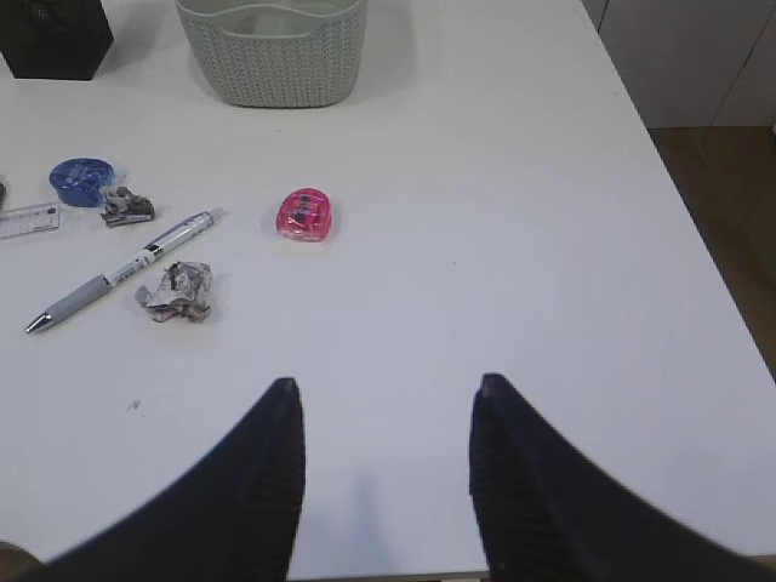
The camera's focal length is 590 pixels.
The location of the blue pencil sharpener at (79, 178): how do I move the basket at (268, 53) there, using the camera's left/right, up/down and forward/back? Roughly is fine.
left by 5 inches, then down by 4 inches, then back by 1 inch
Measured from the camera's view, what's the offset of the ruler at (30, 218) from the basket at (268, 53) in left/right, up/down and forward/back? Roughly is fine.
left by 6 inches, then down by 5 inches, then back by 2 inches
